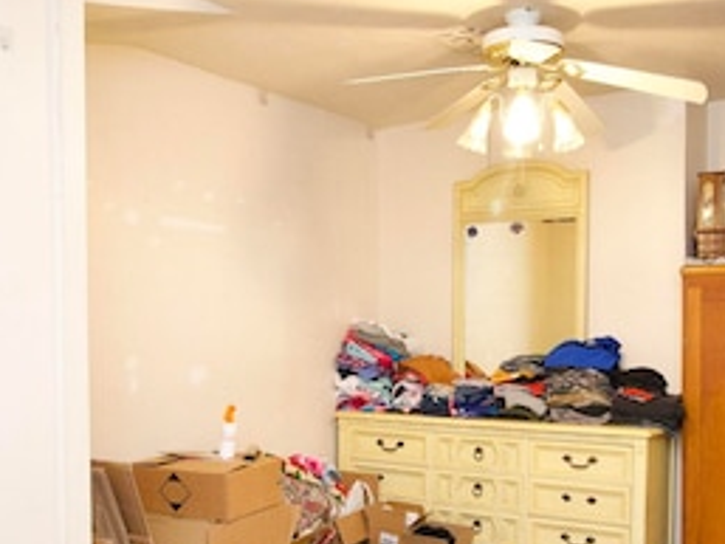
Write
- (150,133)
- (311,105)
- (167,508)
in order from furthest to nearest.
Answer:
(311,105) → (150,133) → (167,508)

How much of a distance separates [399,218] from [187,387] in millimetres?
1749

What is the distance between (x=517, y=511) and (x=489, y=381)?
0.73 meters

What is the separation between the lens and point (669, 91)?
9.27 feet

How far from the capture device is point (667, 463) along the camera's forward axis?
13.0 ft

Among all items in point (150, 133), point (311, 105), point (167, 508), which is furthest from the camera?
point (311, 105)

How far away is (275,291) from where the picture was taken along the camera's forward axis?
4.30 meters

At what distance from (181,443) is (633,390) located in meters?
2.11

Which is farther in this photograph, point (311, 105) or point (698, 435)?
point (311, 105)

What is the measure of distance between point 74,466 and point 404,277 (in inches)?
109

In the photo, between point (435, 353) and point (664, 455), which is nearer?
point (664, 455)

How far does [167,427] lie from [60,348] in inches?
51.3

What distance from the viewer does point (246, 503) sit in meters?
2.99

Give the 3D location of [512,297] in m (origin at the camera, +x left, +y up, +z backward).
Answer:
(-0.82, -0.15, -4.55)

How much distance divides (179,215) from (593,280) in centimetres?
207

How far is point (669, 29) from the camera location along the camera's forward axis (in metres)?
3.30

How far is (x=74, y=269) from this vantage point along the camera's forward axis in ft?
8.23

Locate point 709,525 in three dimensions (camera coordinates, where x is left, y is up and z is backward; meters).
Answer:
(-1.61, -1.18, -3.69)

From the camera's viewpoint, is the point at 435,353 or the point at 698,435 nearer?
the point at 698,435

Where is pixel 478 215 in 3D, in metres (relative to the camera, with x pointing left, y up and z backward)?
(-0.65, 0.29, -4.68)

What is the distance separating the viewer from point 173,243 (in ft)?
12.4

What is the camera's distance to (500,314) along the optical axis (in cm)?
458

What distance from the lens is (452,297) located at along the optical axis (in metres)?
4.74
